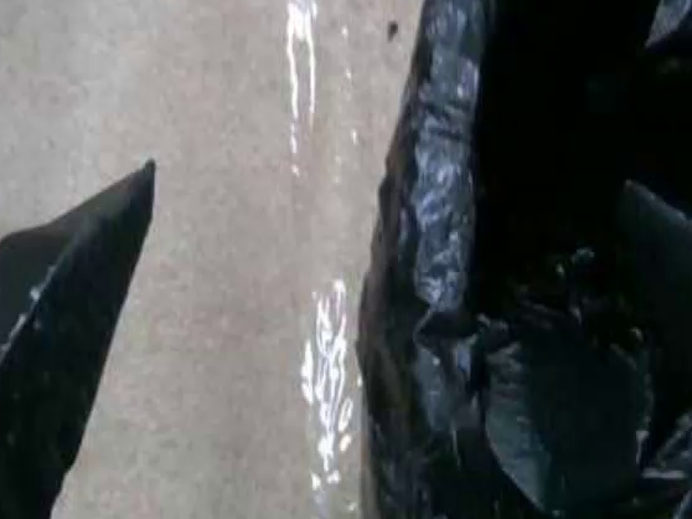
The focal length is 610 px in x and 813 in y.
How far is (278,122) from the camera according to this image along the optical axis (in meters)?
0.393

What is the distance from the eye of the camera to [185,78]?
1.297 feet

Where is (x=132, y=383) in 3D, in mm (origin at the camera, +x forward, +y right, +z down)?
(348, -122, 52)

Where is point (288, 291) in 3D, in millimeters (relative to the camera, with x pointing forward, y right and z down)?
(368, -34, 14)

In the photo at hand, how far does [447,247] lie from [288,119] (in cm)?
30.8

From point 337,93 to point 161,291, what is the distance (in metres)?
0.148

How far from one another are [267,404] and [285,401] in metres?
0.011

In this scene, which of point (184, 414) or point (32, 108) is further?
point (32, 108)

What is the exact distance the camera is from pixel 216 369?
35.4cm

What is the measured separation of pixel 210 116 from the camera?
39.1 centimetres

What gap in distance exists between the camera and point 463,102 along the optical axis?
104 mm

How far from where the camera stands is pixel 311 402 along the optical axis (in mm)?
354

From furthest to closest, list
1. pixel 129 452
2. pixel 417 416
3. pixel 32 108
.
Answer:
pixel 32 108, pixel 129 452, pixel 417 416

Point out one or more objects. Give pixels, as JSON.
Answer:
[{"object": "trash bin", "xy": [538, 253]}]

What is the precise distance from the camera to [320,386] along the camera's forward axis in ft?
1.168

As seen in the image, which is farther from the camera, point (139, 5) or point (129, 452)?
point (139, 5)

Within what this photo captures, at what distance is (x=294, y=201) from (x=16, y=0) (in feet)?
0.716

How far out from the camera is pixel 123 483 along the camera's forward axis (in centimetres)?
33.5
